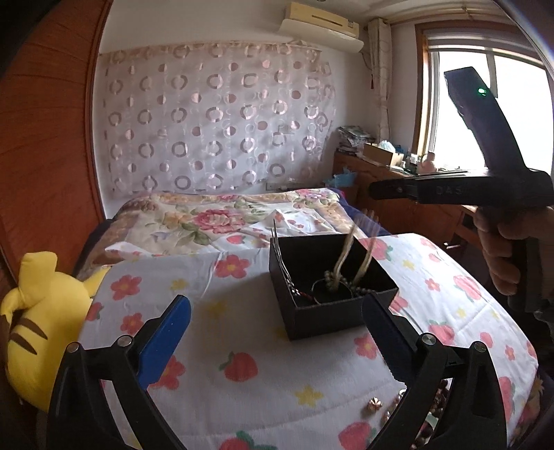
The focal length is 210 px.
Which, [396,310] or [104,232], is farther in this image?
[104,232]

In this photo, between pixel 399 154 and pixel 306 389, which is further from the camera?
pixel 399 154

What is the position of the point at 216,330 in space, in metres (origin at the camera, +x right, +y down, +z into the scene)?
(-0.067, 0.107, 0.216)

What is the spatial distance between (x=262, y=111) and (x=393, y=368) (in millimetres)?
2074

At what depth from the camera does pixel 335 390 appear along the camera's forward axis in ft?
0.521

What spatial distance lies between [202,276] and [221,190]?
6.062 ft

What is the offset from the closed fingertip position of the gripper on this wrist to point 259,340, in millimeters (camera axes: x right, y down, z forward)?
(-18, 79, 80)

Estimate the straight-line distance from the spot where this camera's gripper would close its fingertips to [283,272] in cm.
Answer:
10.0

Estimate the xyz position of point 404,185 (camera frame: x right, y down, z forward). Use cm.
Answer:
(10.4, -4.0, 14.8)

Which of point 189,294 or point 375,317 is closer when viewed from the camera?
point 375,317

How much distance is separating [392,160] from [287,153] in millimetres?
1006

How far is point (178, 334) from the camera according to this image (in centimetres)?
8.7

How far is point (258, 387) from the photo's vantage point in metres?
0.162

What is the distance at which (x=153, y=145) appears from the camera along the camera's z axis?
5.172 ft

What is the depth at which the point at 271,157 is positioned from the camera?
1.999m

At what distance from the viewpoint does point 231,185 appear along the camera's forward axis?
2026mm

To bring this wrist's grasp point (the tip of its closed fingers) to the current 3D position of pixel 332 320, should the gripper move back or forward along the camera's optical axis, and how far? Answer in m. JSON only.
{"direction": "forward", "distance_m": 0.075}

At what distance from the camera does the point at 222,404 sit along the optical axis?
14.2cm

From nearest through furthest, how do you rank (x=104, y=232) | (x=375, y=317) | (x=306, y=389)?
(x=375, y=317), (x=306, y=389), (x=104, y=232)

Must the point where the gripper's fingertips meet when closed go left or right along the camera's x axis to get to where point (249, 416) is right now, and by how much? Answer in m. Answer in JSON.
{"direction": "left", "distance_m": 0.023}

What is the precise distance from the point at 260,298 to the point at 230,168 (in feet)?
6.134

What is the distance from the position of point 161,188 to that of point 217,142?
0.691 metres

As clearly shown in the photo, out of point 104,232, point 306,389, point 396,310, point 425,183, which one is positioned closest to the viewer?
point 425,183

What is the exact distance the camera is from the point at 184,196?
4.084ft

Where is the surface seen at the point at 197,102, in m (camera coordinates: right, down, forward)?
(-0.702, -1.170, 1.524)

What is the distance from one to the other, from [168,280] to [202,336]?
113 mm

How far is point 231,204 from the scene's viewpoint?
123.3cm
